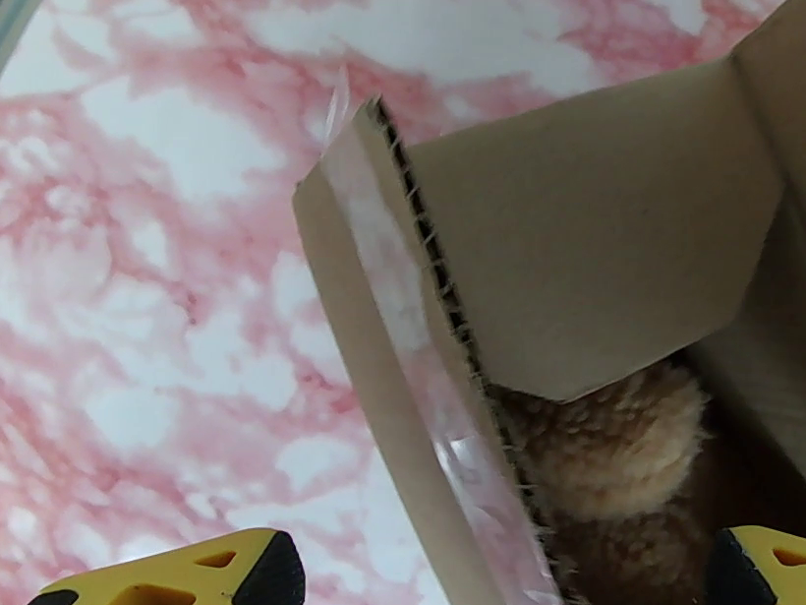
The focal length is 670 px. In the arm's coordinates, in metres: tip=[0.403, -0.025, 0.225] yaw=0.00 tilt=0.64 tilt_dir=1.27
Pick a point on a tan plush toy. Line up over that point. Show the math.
Tan plush toy: at (623, 420)
Spot straight below the gripper: (363, 396)
Offset right in the image: about 0.053 m
Offset up in the image: about 0.010 m, after correcting for the viewing angle (in raw pixels, the point is below the landing spot)
Image right, in the arm's axes = (cos(yaw), sin(yaw)) = (cos(0.00), sin(0.00)) = (1.000, 0.000)
Image up, in the arm's axes = (-sin(yaw), cos(yaw)) = (0.000, 1.000)
Move = offset right * image right + offset up * image up = 0.053 * (1.000, 0.000) + 0.010 * (0.000, 1.000) = (0.053, 0.010) m
Goal = tip + move = (0.403, -0.025) + (0.053, 0.010) = (0.456, -0.015) m
Distance to move = sqrt(0.053^2 + 0.010^2) = 0.054 m
Lined up to begin with (within 0.02 m)? 0.054 >= 0.02, so no
